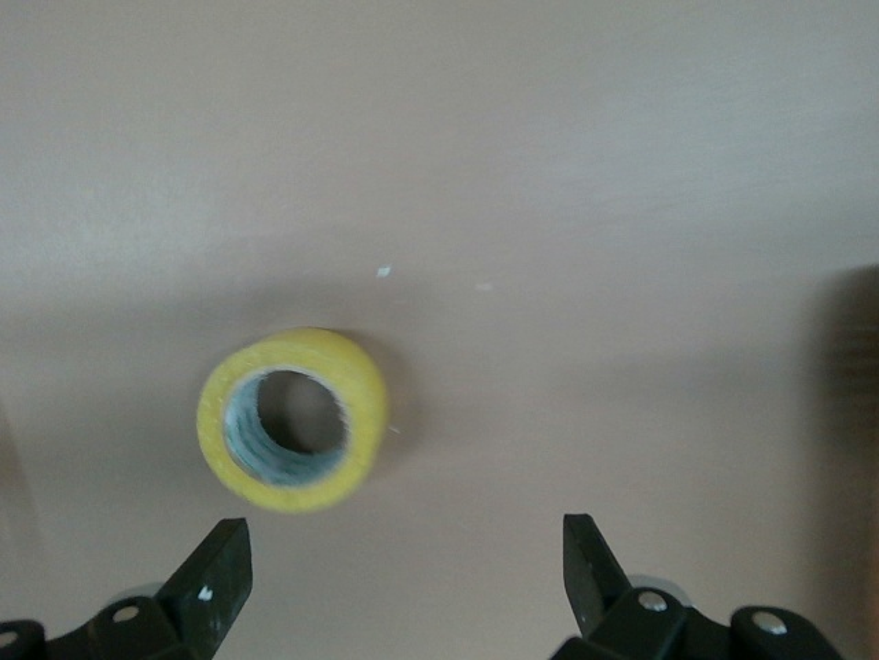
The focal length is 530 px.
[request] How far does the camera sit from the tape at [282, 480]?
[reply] 322mm.
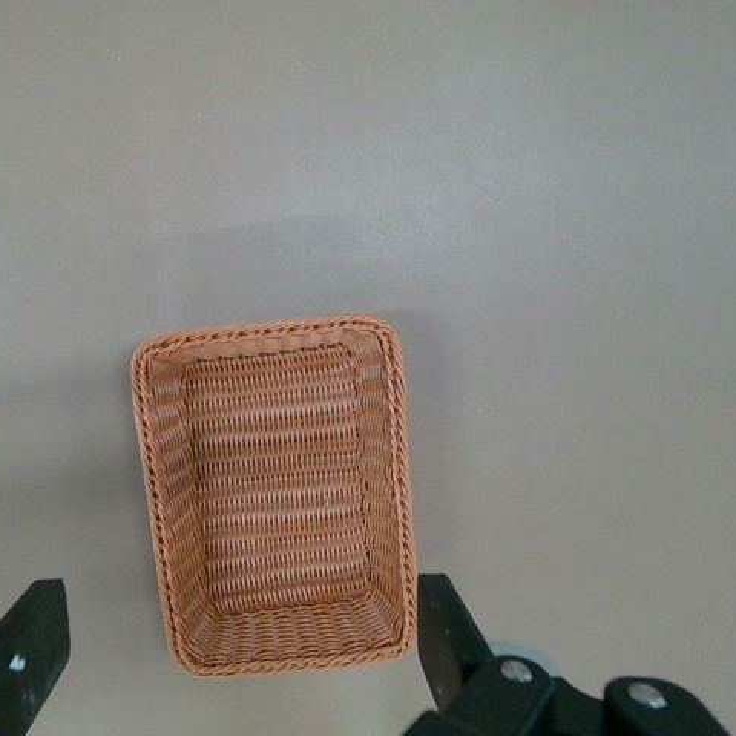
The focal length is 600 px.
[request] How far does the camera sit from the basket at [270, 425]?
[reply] 593mm.
